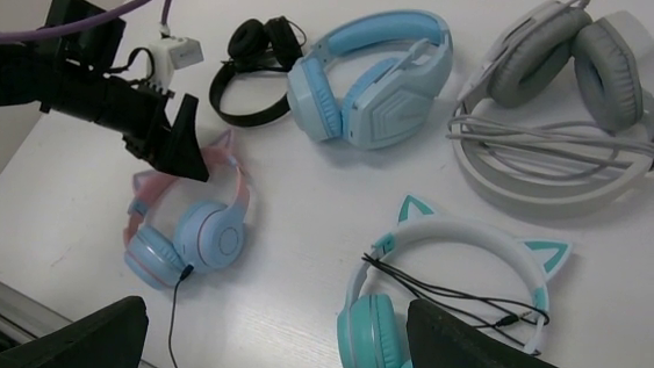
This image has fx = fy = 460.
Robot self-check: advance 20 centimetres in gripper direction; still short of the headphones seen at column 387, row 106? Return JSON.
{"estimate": true}
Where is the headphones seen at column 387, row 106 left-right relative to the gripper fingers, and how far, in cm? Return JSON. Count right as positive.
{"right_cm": 10.6}
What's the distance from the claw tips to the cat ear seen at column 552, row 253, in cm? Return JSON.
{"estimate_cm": 36.8}
